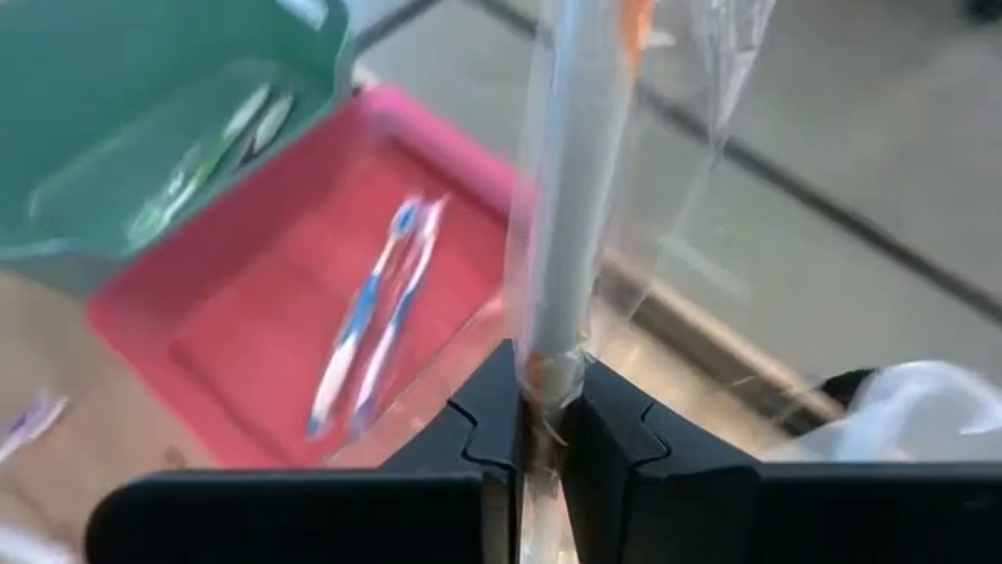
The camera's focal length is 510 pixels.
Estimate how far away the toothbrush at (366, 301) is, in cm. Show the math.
Physical span ≈ 18.8 cm
Endpoints: (307, 435), (413, 198)
Apparent span = sqrt((413 - 307)^2 + (435 - 198)^2) = 260 px
Depth = focal length * physical span / apparent span = 510 * 18.8 / 260 = 36.9 cm
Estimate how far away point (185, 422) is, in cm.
31.8
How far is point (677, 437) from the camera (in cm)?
6.6
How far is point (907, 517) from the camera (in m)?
0.04
